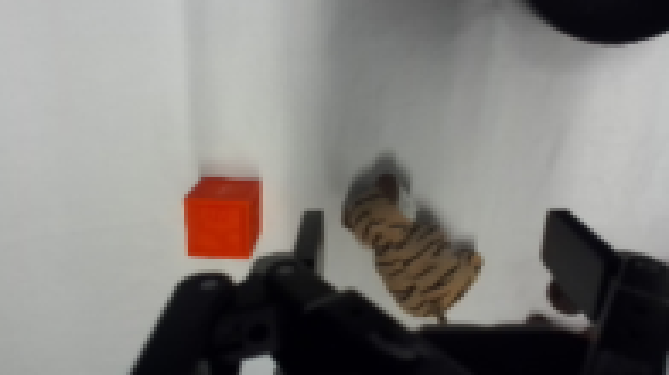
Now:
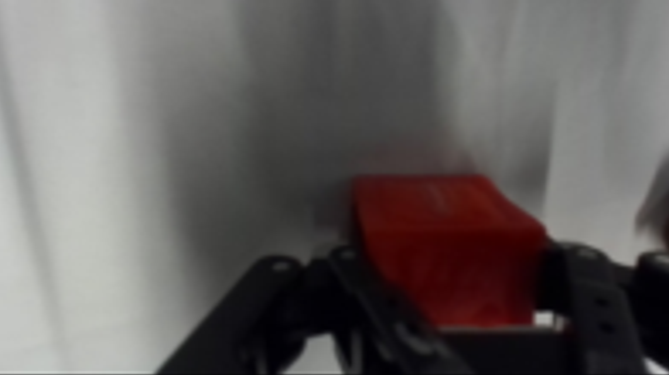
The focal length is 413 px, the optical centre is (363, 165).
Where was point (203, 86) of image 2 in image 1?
[154, 134]
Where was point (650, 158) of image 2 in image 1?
[347, 179]
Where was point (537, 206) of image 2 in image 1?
[296, 194]
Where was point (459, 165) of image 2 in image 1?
[260, 174]
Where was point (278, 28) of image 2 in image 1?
[183, 114]
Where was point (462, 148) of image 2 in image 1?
[261, 167]
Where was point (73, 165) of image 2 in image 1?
[104, 159]
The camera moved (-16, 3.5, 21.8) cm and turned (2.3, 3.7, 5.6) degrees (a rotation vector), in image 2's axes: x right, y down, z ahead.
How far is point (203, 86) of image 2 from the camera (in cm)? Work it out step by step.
In image 1: (154, 134)
Lens distortion: small
With the camera's turn undone = (154, 134) rotated by (-2.3, -3.7, -5.6) degrees = (118, 172)
Shift in y = 172 - 86 = 86 px
Pixels from centre = 172 - 165 = 7 px
Depth = (focal length × move down - pixels from centre × move ahead) / shift = (413 × 3.5 - 7 × 21.8) / 86 = (1445.5 - 152.6) / 86 = 1292.9 / 86 = 15.0 cm
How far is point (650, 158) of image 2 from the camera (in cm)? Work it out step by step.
In image 1: (347, 179)
Lens distortion: small
With the camera's turn undone = (347, 179) rotated by (-2.3, -3.7, -5.6) degrees = (322, 199)
Shift in x = 322 - 650 = -328 px
Pixels from centre = 322 - 363 = -41 px
Depth = (focal length × move right - pixels from centre × move ahead) / shift = (413 × (-16) - (-41) × 21.8) / (-328) = (-6608 - (-893.8)) / (-328) = -5714.2 / (-328) = 17.4 cm
